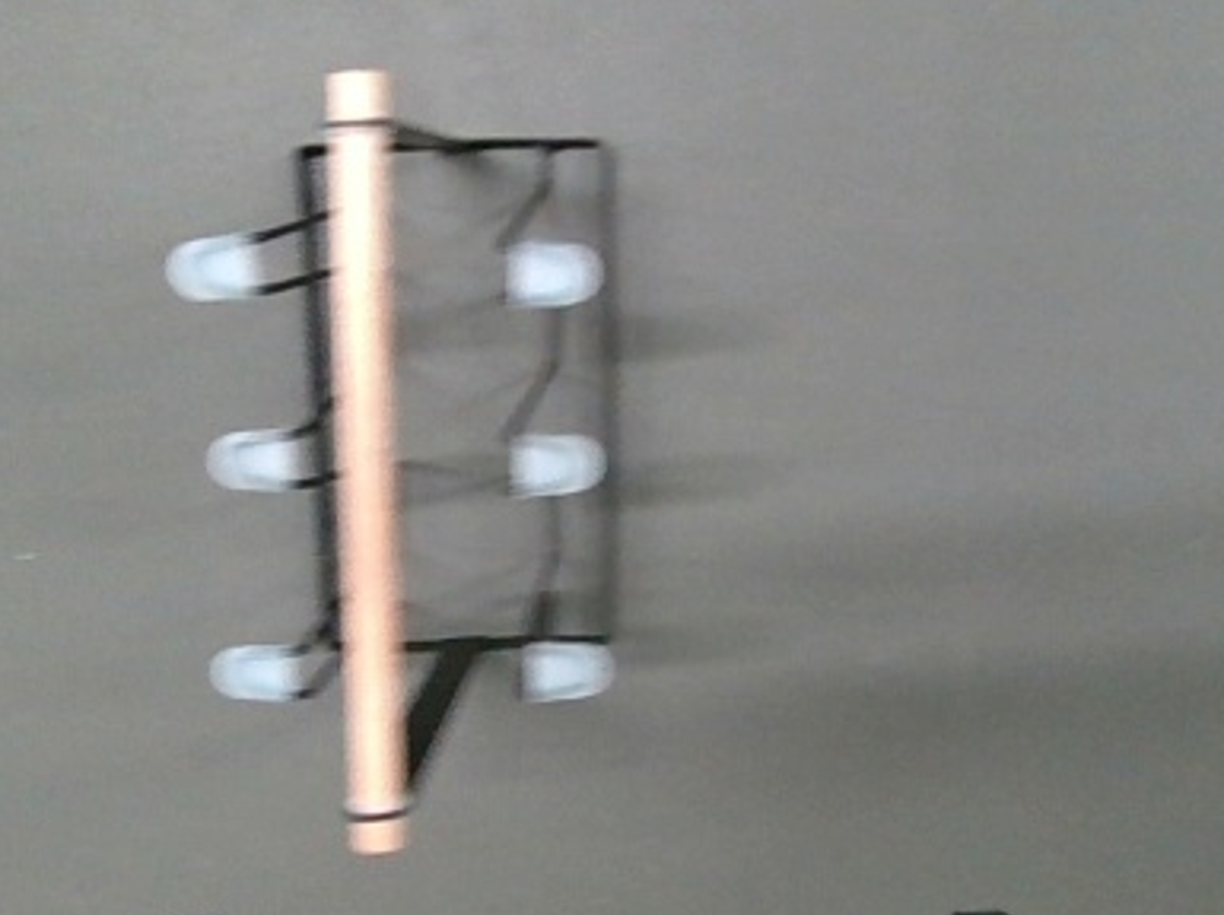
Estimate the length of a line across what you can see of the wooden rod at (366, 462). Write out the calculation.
Actual size ≈ 25.0 cm
Opposite edges: (356, 71), (377, 852)
Size in the image = √((377 - 356)² + (852 - 71)²) = 781 px
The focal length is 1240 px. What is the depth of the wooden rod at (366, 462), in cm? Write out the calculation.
Depth = focal length × actual size / size in the image = 1240 × 25.0 / 781 = 39.7 cm
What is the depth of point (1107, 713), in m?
0.586
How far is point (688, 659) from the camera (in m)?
0.580
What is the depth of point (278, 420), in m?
0.555
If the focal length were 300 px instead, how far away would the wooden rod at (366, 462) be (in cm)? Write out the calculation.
Depth = focal length × actual size / size in the image = 300 × 25.0 / 781 = 9.6 cm
